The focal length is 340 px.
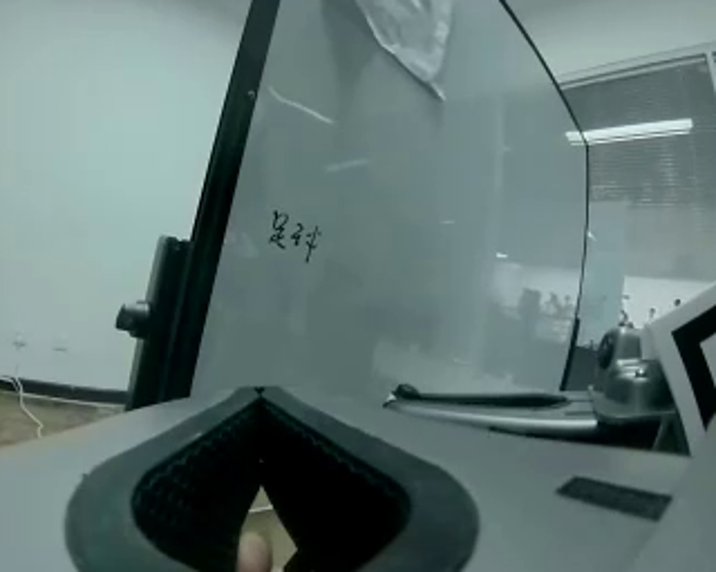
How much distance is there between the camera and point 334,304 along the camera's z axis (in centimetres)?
29.4

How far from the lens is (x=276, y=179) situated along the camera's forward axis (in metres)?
0.23

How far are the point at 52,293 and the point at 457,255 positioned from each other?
6.657 feet

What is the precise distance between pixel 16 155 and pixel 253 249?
197.9 centimetres

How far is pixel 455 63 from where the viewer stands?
1.287 feet

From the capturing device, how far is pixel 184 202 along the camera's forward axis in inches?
72.68

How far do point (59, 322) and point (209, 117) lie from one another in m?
1.60

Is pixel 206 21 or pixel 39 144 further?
pixel 206 21

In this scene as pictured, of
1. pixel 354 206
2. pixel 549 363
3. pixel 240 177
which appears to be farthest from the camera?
pixel 549 363

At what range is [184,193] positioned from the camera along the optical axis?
6.018ft

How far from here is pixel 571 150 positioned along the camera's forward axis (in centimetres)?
87.6

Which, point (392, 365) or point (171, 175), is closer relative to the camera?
point (392, 365)

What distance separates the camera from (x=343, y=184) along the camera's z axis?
0.28m

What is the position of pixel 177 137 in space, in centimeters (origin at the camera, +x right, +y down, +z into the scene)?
(-108.0, -90.8, 172.5)

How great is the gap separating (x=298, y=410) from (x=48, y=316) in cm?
212.6

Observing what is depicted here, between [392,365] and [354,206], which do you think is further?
[392,365]

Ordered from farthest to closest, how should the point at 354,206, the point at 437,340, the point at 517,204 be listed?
the point at 517,204 → the point at 437,340 → the point at 354,206

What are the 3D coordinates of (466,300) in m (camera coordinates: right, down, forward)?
(0.146, 0.021, 0.470)

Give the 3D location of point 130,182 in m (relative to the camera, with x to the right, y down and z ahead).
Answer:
(-1.295, -0.581, 1.582)

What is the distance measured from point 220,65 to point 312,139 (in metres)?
2.24

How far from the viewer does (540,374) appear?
846mm

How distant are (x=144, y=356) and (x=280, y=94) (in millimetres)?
209

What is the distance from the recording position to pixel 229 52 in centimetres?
183.4
